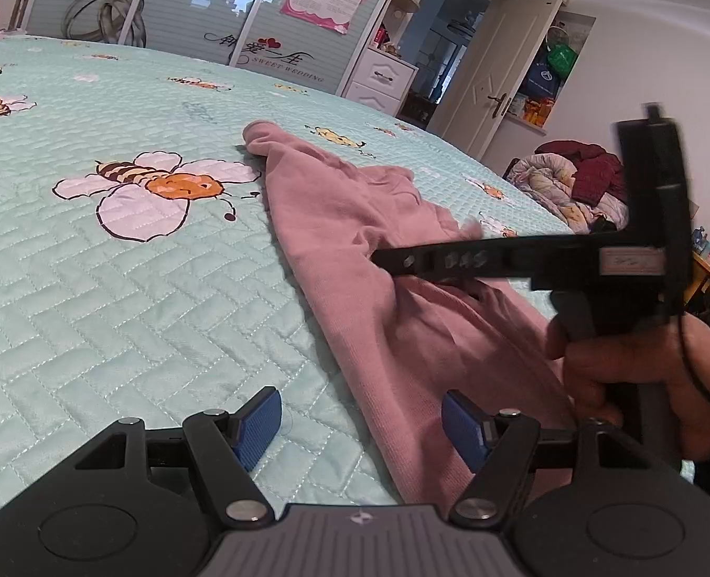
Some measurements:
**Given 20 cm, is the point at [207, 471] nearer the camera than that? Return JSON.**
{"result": true}

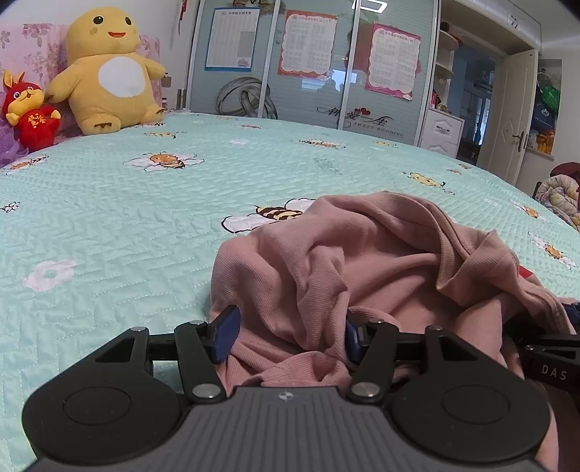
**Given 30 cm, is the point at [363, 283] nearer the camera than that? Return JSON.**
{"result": true}

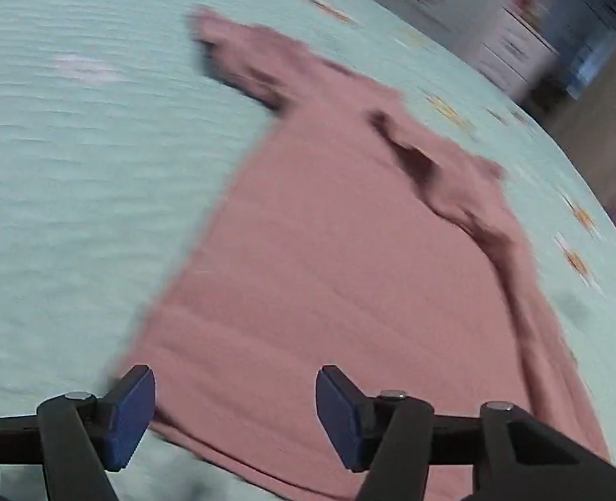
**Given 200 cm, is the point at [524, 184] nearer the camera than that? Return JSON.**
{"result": true}

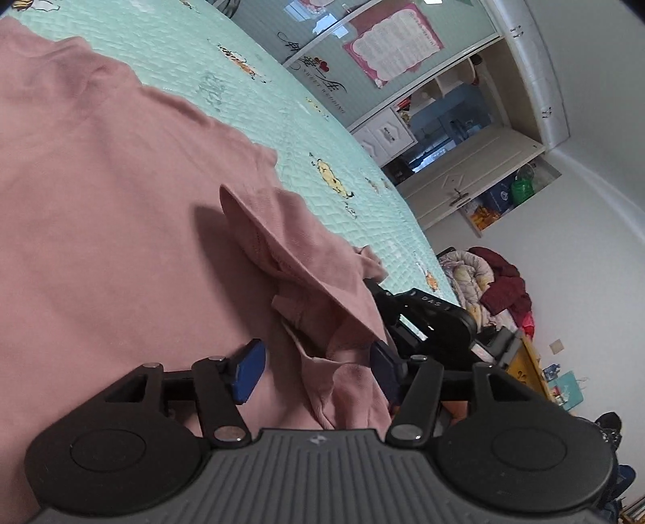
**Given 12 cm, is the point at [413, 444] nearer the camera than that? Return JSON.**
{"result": true}

